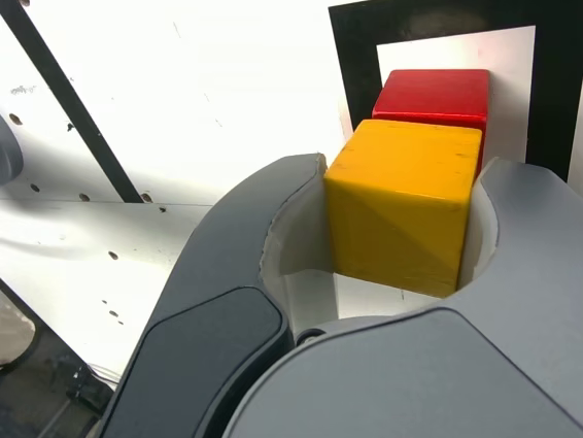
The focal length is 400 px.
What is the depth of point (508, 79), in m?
0.165
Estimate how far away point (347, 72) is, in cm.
18.4
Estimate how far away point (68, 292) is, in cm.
43.6
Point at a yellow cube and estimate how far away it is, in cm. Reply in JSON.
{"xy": [399, 181], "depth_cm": 10.4}
